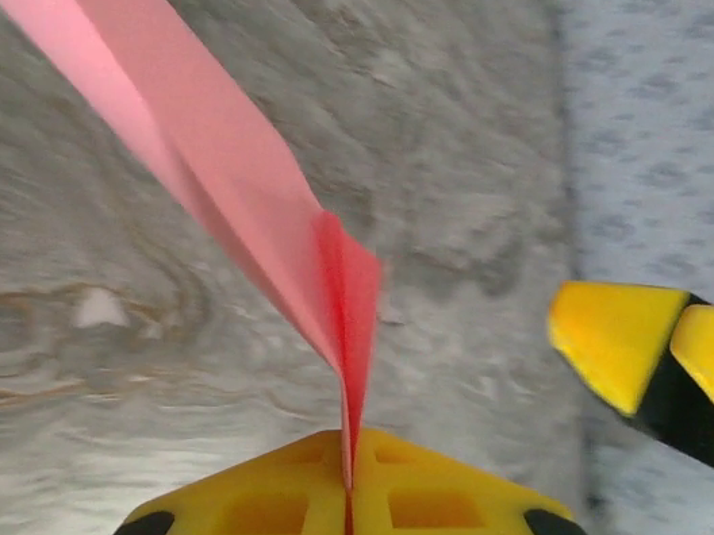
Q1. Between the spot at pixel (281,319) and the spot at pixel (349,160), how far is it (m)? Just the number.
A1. 0.126

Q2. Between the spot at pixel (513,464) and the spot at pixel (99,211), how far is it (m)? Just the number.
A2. 0.451

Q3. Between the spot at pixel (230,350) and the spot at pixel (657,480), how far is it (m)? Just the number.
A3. 0.619

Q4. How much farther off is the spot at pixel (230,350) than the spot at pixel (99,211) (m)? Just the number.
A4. 0.049

